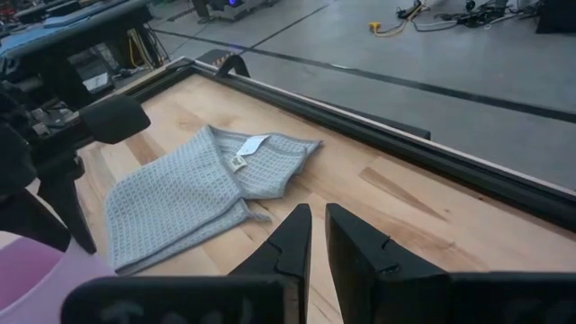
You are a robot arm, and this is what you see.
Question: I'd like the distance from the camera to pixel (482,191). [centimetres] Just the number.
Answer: 27.9

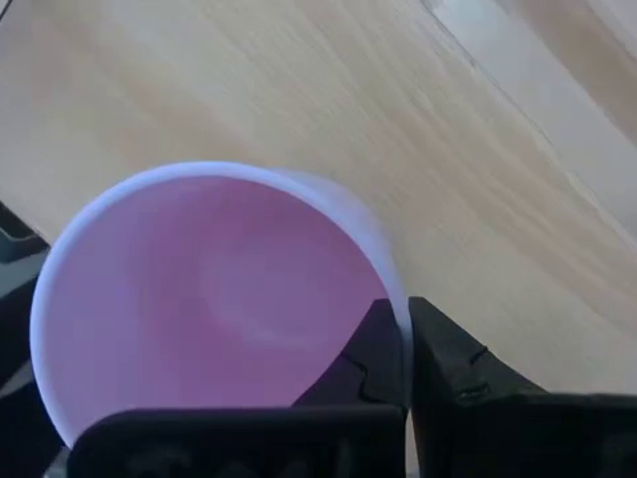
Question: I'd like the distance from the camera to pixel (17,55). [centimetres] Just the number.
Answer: 20.2

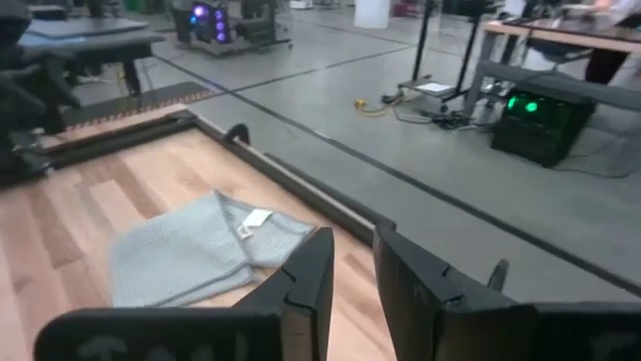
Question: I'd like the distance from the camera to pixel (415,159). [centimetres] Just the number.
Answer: 243.9

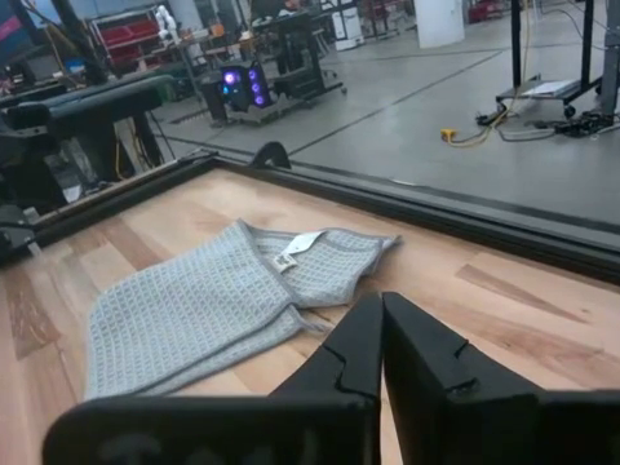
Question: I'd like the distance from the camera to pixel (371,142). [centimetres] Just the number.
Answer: 339.5

